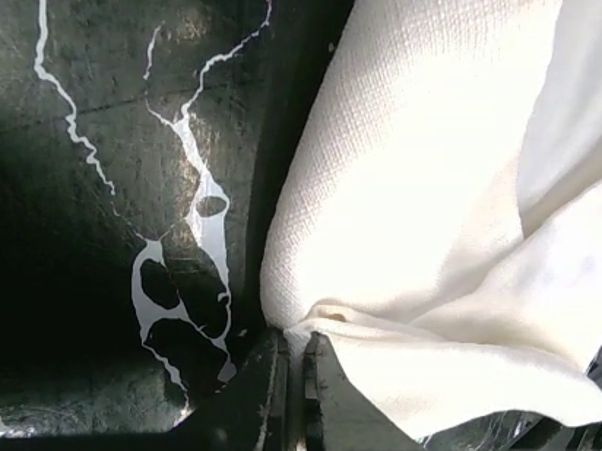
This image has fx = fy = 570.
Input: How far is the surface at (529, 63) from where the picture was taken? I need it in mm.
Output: 138
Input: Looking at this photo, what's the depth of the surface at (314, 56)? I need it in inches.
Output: 5.0
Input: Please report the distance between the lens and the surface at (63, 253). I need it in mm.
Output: 102
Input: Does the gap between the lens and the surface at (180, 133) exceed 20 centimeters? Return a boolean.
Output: false
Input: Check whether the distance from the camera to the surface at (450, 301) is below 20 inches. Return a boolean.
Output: true
